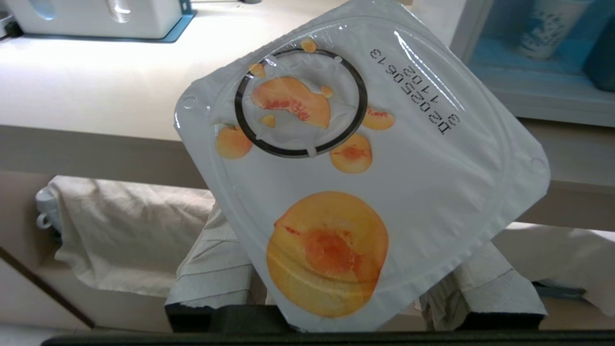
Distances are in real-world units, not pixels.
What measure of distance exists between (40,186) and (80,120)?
483 millimetres

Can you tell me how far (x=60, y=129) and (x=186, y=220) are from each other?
0.36 m

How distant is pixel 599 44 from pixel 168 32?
2.428 feet

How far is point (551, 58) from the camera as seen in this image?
50.3cm

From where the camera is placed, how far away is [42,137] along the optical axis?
42.1cm

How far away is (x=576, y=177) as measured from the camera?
1.289 ft

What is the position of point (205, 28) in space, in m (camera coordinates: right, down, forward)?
(-0.224, -0.318, 0.681)

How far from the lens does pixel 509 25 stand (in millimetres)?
540

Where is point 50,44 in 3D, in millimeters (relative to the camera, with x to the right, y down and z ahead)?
(-492, -247, 594)

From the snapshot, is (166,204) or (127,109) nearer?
(127,109)

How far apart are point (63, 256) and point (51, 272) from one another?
5.8cm

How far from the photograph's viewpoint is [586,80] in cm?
46.2

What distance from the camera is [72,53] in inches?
22.43

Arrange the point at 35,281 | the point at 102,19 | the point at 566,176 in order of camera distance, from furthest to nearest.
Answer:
the point at 35,281 → the point at 102,19 → the point at 566,176

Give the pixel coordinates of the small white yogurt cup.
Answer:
(365, 182)

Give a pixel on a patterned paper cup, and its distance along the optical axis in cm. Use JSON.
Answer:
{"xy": [547, 21], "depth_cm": 47.2}

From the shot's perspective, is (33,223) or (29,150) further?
(33,223)

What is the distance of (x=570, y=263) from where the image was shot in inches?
26.75

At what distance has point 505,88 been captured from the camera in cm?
44.1
